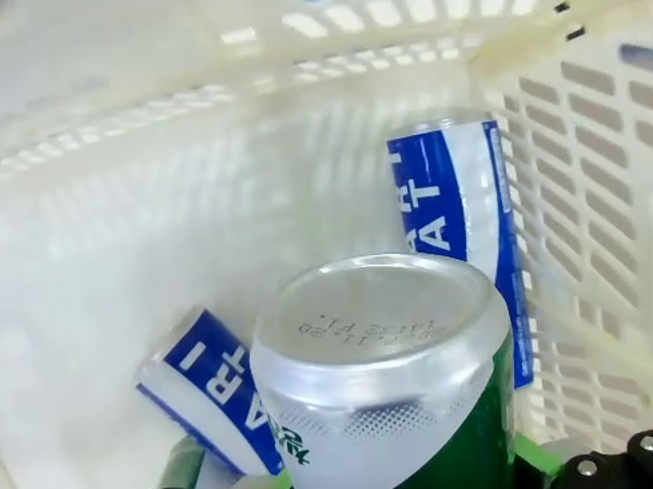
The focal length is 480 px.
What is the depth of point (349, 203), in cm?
24.3
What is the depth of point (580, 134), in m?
0.159
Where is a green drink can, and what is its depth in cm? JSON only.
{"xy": [389, 409], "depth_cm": 8.1}
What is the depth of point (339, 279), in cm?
10.8
